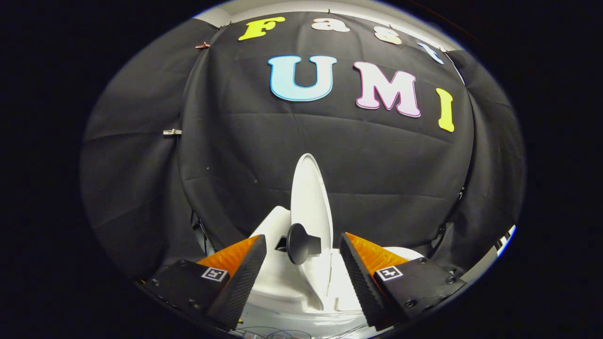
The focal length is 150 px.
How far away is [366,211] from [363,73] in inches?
32.52

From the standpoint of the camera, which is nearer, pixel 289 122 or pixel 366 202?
pixel 289 122

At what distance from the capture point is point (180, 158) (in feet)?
2.116

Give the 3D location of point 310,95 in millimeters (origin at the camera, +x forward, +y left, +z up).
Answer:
(621, -22, 421)

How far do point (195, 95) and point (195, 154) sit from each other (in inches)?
15.53

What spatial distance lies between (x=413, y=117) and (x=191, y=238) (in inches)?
62.79

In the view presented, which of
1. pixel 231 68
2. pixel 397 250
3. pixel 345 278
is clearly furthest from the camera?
pixel 231 68

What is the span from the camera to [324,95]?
0.620 meters

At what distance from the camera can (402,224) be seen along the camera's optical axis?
78.1cm

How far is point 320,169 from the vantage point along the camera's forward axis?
28.15 inches

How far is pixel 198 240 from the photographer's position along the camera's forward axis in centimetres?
84.7

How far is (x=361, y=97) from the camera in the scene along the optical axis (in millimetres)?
612

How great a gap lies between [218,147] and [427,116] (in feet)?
3.756

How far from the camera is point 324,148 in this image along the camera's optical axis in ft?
2.267

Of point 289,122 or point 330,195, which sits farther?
point 330,195

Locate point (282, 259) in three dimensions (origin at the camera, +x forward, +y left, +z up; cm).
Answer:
(30.0, 5.1, -21.7)

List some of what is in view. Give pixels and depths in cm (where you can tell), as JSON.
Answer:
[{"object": "dark round knob", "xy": [299, 242]}, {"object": "toilet", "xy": [301, 287]}, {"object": "black cloth wall", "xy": [226, 156], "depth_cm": 70.8}, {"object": "small clip", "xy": [172, 132]}]

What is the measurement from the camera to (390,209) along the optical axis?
754 millimetres
